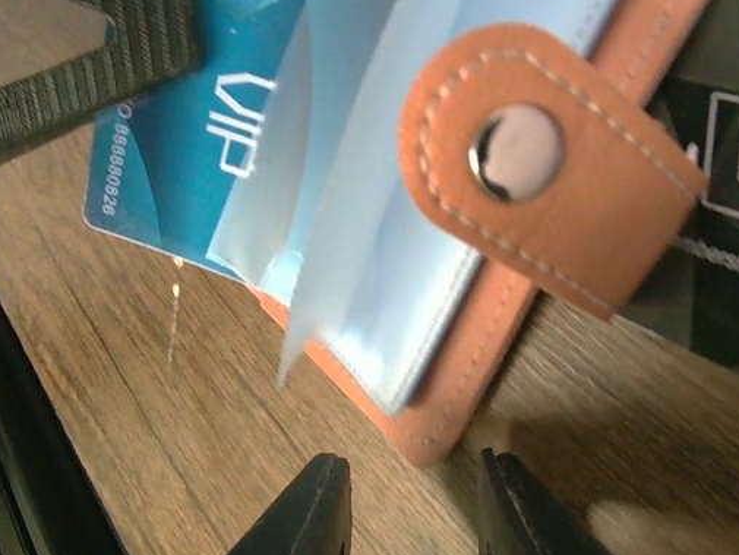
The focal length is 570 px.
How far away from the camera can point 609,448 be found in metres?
0.085

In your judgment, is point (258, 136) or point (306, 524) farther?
point (258, 136)

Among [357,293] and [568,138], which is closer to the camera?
[568,138]

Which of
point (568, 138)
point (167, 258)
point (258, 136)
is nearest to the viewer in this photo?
point (568, 138)

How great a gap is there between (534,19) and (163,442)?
5.87 inches

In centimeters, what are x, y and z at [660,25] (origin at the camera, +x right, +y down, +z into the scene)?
(4.0, -3.5, 7.6)

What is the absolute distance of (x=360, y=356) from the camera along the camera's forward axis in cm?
10.4

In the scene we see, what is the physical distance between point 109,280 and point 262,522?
5.83 inches

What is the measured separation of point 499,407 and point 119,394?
5.44 inches

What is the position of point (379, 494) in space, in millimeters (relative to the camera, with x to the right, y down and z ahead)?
(2, 44, 115)

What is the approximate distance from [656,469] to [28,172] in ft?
0.844

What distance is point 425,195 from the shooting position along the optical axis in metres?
0.060

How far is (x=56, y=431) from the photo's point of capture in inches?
9.03

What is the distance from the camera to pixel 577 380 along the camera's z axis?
8.8cm

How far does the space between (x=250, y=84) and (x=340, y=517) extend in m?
0.082

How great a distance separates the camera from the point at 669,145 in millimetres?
63

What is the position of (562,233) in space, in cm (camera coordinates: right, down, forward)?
(2.2, -0.5, 6.4)

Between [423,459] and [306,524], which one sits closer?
[306,524]

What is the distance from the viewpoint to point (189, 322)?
16.2 centimetres

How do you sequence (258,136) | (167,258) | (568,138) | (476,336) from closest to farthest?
(568,138) → (476,336) → (258,136) → (167,258)

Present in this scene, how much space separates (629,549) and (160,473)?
0.443 feet

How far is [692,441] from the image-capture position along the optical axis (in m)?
0.077

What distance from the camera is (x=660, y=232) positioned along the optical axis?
0.223 ft
